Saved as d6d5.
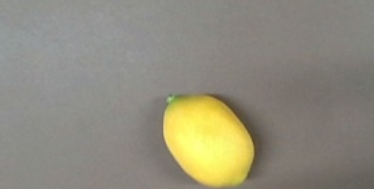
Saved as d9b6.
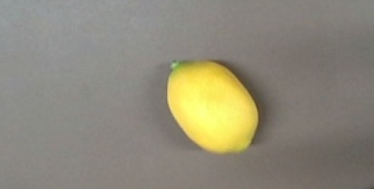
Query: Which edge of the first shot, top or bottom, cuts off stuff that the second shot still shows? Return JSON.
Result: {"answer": "bottom"}
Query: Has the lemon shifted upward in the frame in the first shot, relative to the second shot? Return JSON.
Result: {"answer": "no"}
